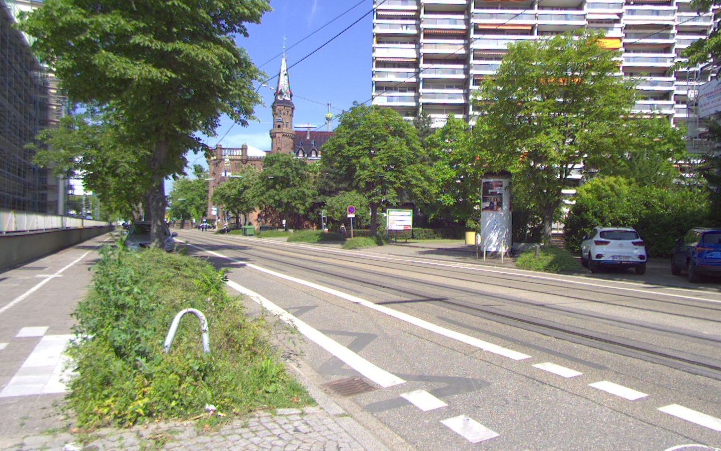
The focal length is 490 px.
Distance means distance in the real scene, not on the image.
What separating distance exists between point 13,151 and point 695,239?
225 ft

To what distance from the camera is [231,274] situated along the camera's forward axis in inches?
577

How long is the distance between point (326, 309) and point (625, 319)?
4.89m

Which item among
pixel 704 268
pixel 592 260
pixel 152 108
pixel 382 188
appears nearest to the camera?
pixel 152 108

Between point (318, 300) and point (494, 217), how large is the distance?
1693 centimetres

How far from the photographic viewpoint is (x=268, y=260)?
19502 mm

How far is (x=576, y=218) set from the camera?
1025 inches

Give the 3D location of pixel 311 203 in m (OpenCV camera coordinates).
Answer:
(-6.53, -2.74, 64.95)

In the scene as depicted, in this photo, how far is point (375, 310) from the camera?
8495mm

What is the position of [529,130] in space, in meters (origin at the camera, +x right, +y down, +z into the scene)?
(7.93, -4.24, 22.73)

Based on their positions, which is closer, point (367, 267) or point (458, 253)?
point (367, 267)

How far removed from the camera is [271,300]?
9568mm

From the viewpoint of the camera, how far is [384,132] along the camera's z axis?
37172 mm

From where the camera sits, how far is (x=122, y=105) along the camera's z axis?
1230cm

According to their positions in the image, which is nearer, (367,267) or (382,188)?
(367,267)

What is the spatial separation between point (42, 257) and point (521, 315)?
57.1 feet

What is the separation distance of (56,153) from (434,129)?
32838mm

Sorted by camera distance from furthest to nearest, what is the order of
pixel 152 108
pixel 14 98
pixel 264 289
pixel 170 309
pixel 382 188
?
pixel 14 98 → pixel 382 188 → pixel 152 108 → pixel 264 289 → pixel 170 309

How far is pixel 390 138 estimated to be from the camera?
3549 cm

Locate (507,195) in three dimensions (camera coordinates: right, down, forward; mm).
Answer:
(7553, -1456, 24875)

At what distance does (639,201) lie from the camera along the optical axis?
2615 centimetres

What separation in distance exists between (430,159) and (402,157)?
1751 centimetres
